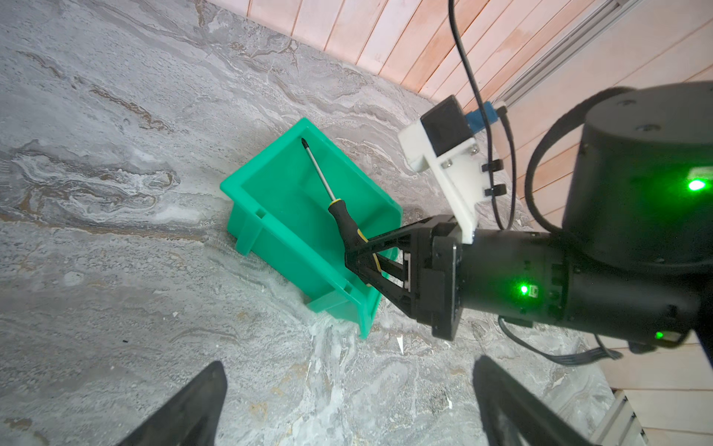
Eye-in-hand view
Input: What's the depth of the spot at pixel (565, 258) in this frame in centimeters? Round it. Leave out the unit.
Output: 14
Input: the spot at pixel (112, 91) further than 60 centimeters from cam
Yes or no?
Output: No
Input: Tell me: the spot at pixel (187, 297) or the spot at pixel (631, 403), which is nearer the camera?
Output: spot at pixel (187, 297)
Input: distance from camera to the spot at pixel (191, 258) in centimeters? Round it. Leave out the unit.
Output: 22
